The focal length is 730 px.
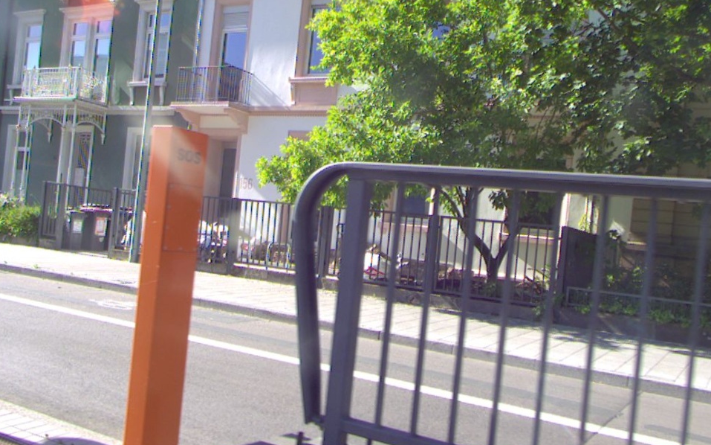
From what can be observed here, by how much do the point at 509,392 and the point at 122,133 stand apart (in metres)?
19.0

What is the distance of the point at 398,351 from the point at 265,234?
1183cm

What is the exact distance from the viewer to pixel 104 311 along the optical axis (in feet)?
30.9

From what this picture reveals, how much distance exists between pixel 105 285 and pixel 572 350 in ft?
23.8

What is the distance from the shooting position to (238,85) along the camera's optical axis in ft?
74.6

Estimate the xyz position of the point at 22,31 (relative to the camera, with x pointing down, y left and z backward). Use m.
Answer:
(-6.60, 12.03, -26.22)

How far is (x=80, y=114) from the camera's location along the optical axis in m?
24.2

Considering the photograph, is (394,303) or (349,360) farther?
(349,360)

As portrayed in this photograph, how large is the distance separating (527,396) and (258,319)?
4471mm

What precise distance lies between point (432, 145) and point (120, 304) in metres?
5.42

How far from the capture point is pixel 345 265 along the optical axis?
2.52 metres

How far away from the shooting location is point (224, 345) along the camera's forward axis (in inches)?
309

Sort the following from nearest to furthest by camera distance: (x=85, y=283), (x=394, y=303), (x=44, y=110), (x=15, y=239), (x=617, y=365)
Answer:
(x=394, y=303), (x=617, y=365), (x=85, y=283), (x=15, y=239), (x=44, y=110)

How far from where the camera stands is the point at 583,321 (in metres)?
11.4

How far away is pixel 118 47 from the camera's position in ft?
77.1

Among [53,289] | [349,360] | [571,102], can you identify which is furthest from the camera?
[571,102]

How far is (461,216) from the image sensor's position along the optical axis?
1469cm

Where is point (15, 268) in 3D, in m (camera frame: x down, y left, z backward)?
(0.77, 5.97, -12.67)

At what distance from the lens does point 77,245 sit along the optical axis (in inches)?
712

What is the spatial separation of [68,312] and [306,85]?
11.9m

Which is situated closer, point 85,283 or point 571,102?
point 85,283

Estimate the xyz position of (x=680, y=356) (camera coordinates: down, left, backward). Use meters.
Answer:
(1.66, -4.17, -9.55)

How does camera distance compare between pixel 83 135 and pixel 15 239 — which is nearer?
pixel 15 239
